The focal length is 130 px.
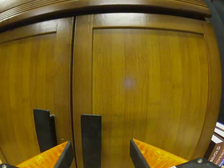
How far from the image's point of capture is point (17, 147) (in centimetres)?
22.4

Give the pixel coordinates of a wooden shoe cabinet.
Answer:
[99,94]

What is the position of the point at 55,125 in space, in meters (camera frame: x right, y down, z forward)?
(-0.104, 0.089, 0.219)

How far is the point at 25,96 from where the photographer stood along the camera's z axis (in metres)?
0.219

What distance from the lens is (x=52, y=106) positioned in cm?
22.1

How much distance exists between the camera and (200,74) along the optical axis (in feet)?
0.673

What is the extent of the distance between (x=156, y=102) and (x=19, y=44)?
30.3 cm

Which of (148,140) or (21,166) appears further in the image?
(148,140)

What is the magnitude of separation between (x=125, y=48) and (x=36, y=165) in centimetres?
22.1

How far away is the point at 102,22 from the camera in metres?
0.211

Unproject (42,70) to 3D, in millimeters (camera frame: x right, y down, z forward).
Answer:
(-131, -29, 221)

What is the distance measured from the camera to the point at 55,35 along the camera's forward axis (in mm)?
217

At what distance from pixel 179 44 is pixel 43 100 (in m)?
0.279

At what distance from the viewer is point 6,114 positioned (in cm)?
22.1

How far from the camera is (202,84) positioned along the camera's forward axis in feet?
0.673

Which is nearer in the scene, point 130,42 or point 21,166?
point 21,166

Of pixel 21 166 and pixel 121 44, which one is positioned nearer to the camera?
pixel 21 166

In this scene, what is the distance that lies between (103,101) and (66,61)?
0.104 metres
